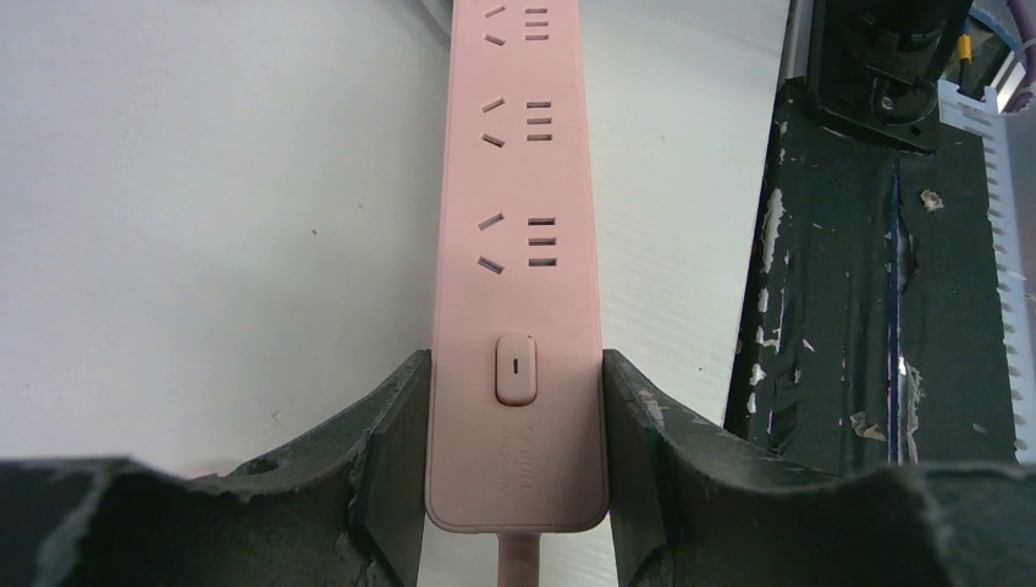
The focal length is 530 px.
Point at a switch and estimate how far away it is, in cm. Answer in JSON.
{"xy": [516, 345], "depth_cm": 13.3}
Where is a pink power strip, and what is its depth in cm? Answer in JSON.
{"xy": [516, 479], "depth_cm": 11.9}
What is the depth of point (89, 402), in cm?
16.6
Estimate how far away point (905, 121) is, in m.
0.272
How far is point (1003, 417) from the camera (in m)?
0.216
